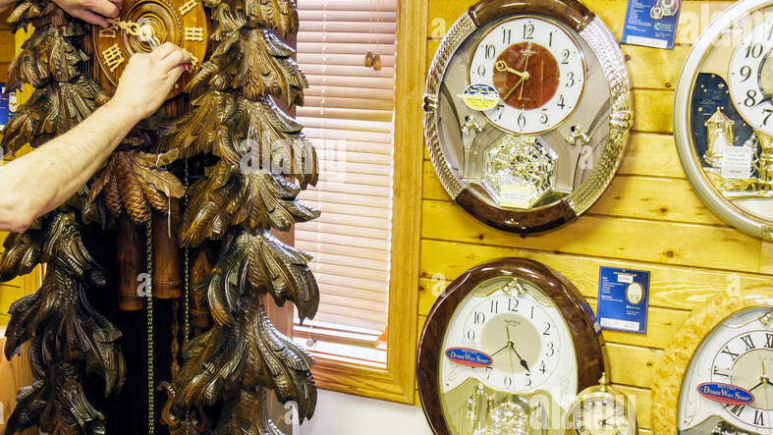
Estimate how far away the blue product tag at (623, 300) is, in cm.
200.2
